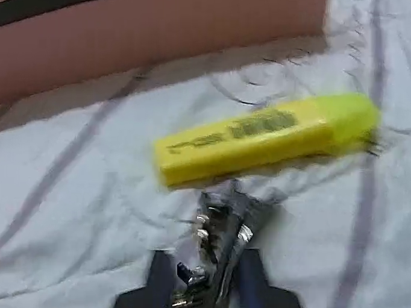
[request] Planning a pinch grasp on the yellow highlighter near (x=266, y=137): how wide is it? Answer in a sentence.
[reply] The breadth of the yellow highlighter near (x=266, y=137) is about 2.7 centimetres.
[request] Please identify which of the black jewelled hair clip near (x=217, y=245) and the yellow highlighter near (x=266, y=137) is nearest the camera. Answer in a sentence.
[reply] In the depth comparison of the black jewelled hair clip near (x=217, y=245) and the yellow highlighter near (x=266, y=137), the closer one is the black jewelled hair clip.
